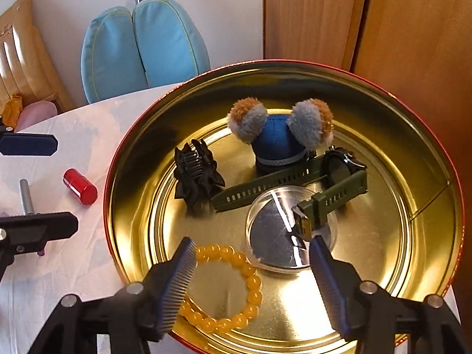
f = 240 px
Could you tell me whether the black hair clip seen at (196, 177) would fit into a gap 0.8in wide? nope
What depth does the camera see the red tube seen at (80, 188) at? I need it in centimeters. It's 21.7cm away.
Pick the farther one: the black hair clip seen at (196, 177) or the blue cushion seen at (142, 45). I'd go with the blue cushion.
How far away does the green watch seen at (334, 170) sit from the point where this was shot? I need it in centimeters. 21.6cm.
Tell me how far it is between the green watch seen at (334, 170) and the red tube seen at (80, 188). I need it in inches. Roughly 10.7in in a straight line.
